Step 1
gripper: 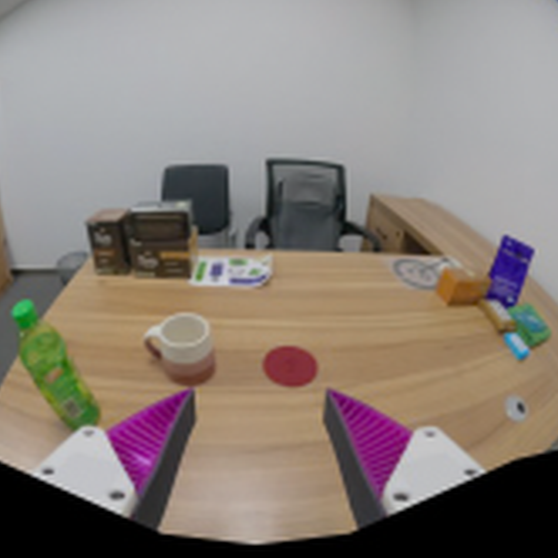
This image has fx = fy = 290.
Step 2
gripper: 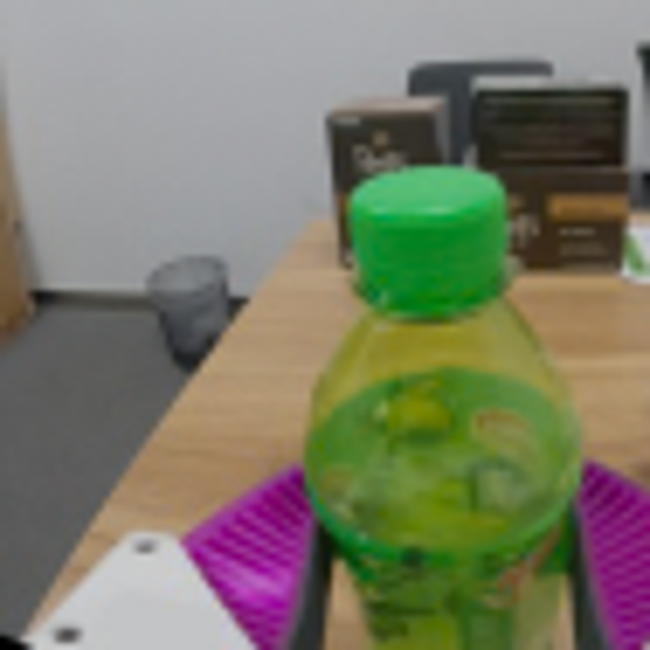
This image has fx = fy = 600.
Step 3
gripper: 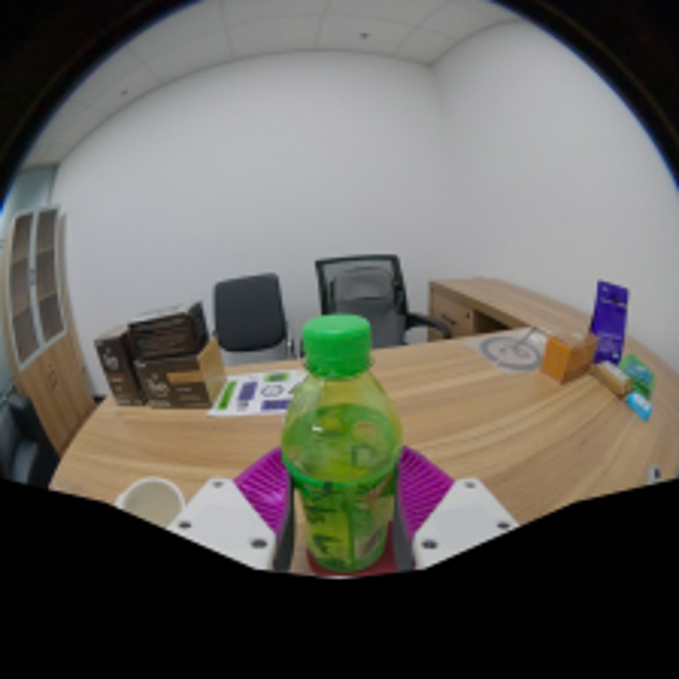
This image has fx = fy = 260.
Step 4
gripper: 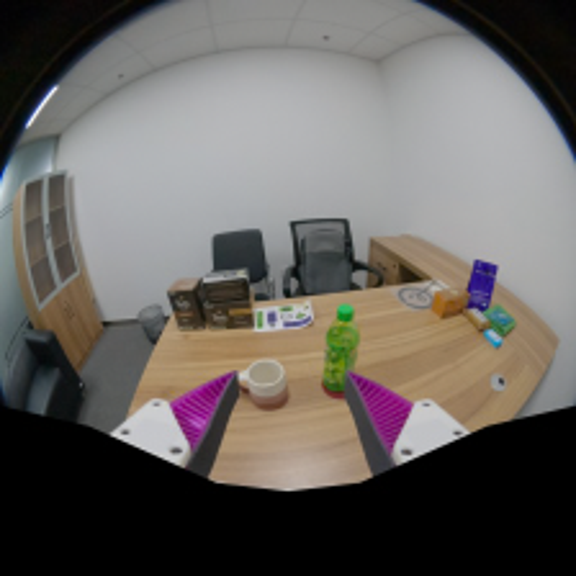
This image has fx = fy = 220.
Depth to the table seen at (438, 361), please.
47.1 cm.
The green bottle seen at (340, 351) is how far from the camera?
39.0 cm.
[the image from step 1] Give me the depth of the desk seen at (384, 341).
52.6 cm.
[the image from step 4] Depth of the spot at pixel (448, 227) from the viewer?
119.8 cm.
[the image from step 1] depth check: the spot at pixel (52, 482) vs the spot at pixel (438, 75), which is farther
The spot at pixel (438, 75).
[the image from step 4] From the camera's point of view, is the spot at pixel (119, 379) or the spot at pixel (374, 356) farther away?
The spot at pixel (119, 379).
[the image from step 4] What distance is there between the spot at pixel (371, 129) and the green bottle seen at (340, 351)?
189.7 cm.
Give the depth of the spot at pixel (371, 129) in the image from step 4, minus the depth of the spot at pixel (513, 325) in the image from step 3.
74.4 cm.
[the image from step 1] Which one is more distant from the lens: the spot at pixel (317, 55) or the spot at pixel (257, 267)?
The spot at pixel (317, 55).
